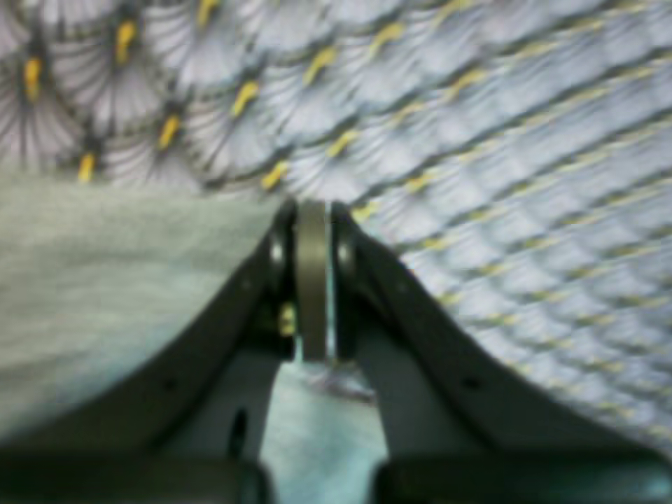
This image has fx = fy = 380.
the shirt @ <52, 295> range from camera: 12.7 centimetres
the spot at pixel <539, 279> range from camera: 18.9 centimetres
depth at the spot at pixel <397, 43>: 13.9 centimetres
closest to lens, the spot at pixel <8, 297> or the spot at pixel <531, 158>: the spot at pixel <8, 297>
the spot at pixel <110, 285> distance from viewpoint: 13.2 centimetres
lens-to-spot at pixel <149, 279> distance: 13.5 centimetres
viewer distance to the spot at pixel <384, 163>: 15.1 centimetres
